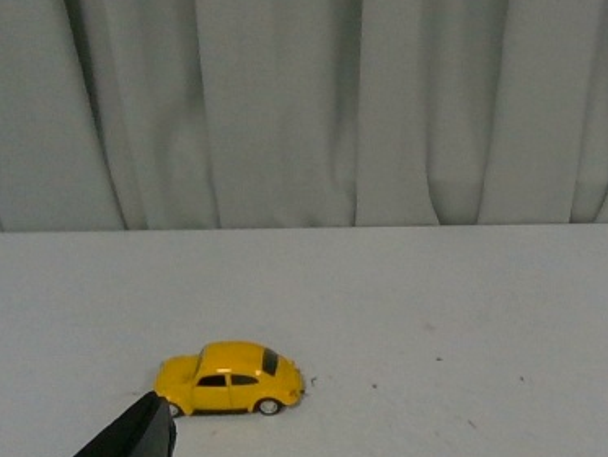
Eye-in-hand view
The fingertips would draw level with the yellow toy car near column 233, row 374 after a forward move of 9.8 in.
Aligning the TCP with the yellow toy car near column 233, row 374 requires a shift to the left.
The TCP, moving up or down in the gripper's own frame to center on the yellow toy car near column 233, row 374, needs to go 8.3 in down.
